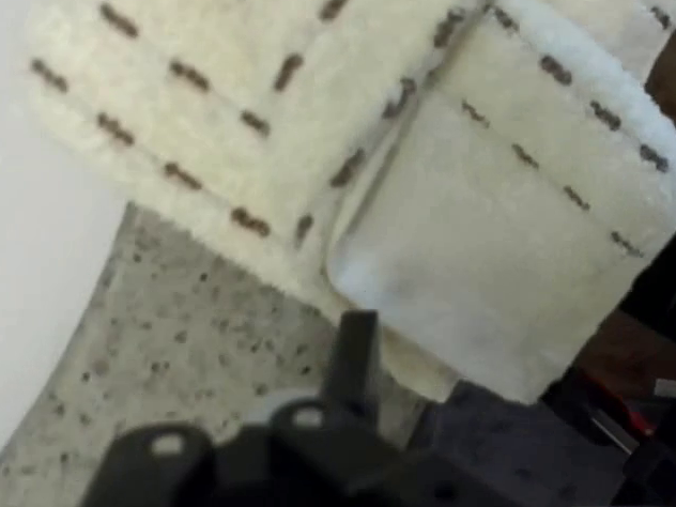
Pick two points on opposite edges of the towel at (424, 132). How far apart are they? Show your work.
Real size ≈ 15.5 cm
Edge pixels: (54, 132), (675, 132)
Size in the image = 675 - 54 = 621 px
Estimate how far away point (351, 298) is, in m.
0.186
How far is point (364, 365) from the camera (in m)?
0.133
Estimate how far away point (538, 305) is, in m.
0.206
